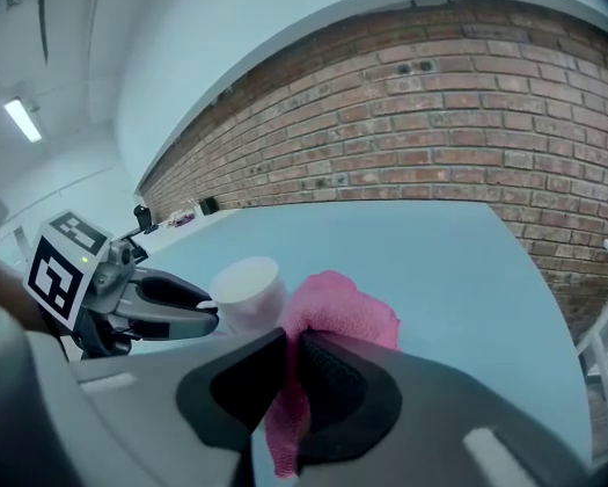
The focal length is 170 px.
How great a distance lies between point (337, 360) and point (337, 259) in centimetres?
28.3

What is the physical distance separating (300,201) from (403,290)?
0.650 metres

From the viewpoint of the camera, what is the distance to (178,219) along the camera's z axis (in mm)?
1102

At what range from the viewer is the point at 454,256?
0.863 ft

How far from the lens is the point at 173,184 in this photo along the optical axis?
151.4cm

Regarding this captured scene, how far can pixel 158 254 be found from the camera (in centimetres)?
63.5

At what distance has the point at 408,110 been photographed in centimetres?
42.3

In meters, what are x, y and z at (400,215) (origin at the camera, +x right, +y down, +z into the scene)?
(0.274, -0.081, 0.466)

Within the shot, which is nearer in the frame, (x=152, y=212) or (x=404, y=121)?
(x=404, y=121)

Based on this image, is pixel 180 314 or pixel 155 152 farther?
pixel 155 152

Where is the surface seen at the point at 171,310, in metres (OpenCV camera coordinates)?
(-0.123, 0.063, 0.134)

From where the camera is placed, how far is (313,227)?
1.694ft

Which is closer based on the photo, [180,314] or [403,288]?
[180,314]

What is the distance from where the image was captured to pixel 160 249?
688 mm

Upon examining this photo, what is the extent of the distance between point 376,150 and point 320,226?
33.6cm

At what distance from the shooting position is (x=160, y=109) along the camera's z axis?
2.804 feet

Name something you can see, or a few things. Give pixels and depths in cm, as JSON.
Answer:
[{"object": "mug", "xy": [246, 288], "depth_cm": 16.5}, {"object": "cloth", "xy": [339, 307], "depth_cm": 10.1}]

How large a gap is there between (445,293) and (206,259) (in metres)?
0.554
